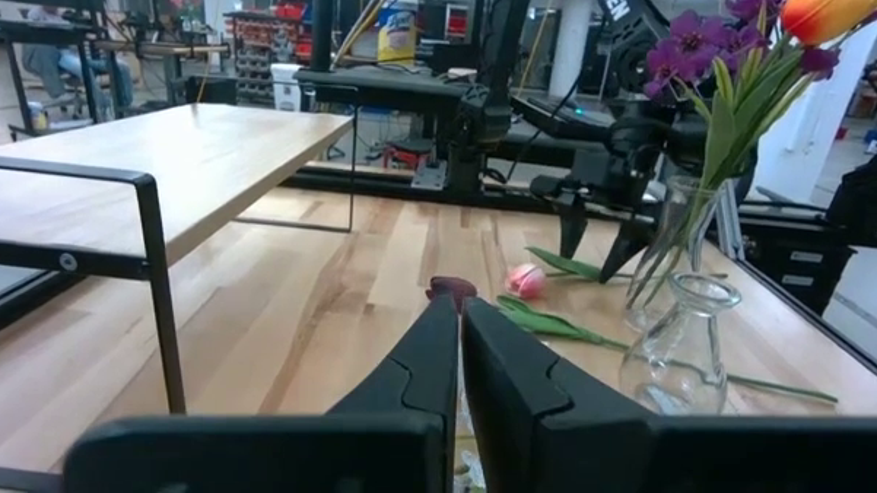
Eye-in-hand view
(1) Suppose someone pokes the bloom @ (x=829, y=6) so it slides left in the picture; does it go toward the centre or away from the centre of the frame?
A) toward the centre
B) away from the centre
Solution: A
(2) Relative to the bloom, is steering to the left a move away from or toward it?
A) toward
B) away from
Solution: B
